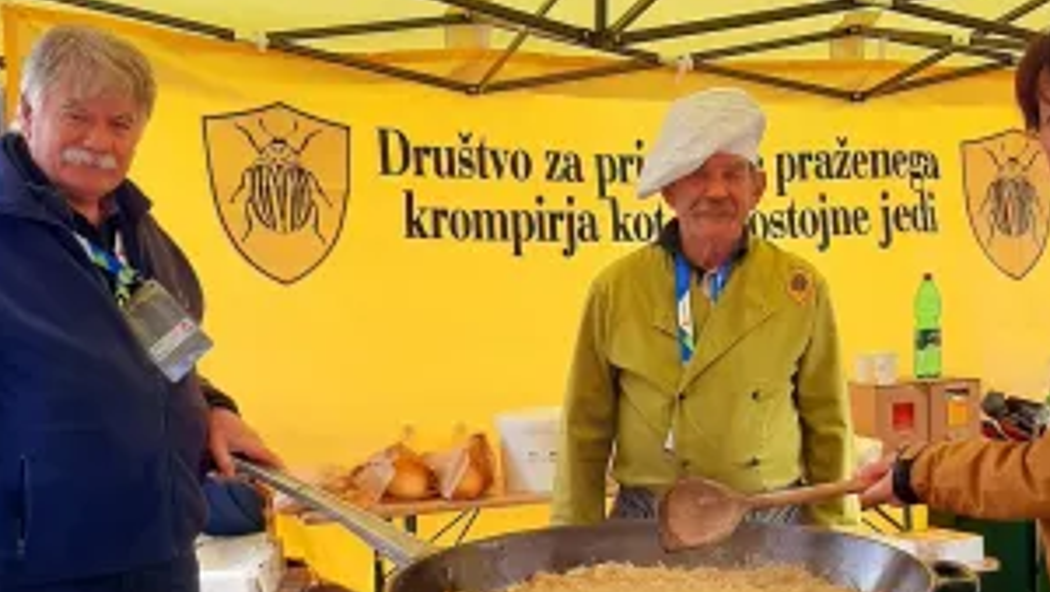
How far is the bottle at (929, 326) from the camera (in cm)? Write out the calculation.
Opposite edges: (928, 272), (927, 379)
Actual size ≈ 34.0 cm
Size in the image = √((928 − 927)² + (379 − 272)²) = 107 px
Focal length ≈ 1090 px
Depth = focal length × actual size ÷ size in the image = 1090 × 34.0 ÷ 107 = 346.4 cm
